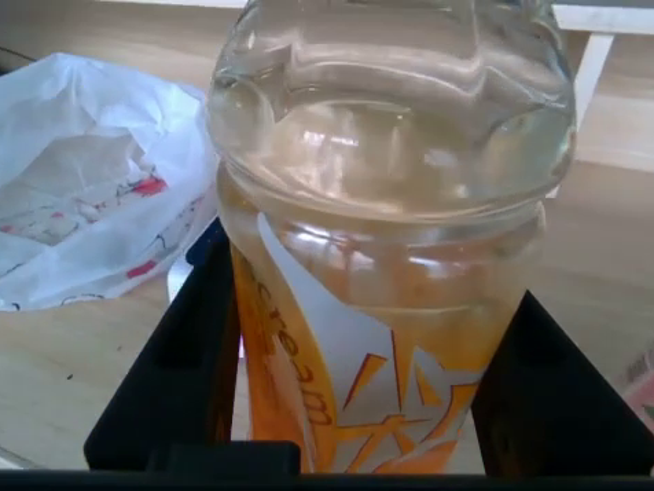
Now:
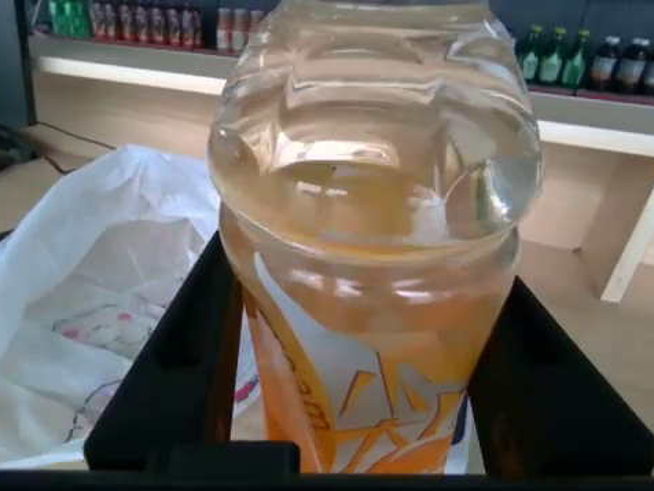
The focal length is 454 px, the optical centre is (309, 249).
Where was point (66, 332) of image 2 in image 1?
[1, 227]
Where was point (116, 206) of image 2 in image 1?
[59, 120]
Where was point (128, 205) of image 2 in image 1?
[71, 119]
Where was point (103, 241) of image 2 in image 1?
[49, 153]
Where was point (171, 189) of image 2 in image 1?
[106, 98]
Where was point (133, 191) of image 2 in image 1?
[72, 103]
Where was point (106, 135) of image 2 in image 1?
hidden
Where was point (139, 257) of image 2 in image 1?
[83, 168]
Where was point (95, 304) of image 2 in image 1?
[33, 206]
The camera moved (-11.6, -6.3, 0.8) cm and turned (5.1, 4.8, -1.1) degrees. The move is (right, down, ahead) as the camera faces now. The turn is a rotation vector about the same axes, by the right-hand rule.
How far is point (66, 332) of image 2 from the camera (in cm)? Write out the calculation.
In image 1: (1, 227)
Lens distortion: small
Corrected for the turn = (1, 227) rotated by (-5.1, -4.8, 1.1) degrees = (-58, 261)
Shift in x = -58 - 66 = -124 px
Pixels from centre = -58 - 309 = -367 px
Depth = (focal length × move right - pixels from centre × move ahead) / shift = (454 × (-11.6) - (-367) × 0.8) / (-124) = (-5266.4 - (-293.6)) / (-124) = -4972.8 / (-124) = 40.1 cm
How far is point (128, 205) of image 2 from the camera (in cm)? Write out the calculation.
In image 1: (71, 119)
Lens distortion: small
Corrected for the turn = (71, 119) rotated by (-5.1, -4.8, 1.1) degrees = (28, 152)
Shift in x = 28 - 128 = -100 px
Pixels from centre = 28 - 309 = -281 px
Depth = (focal length × move right - pixels from centre × move ahead) / shift = (454 × (-11.6) - (-281) × 0.8) / (-100) = (-5266.4 - (-224.8)) / (-100) = -5041.6 / (-100) = 50.4 cm
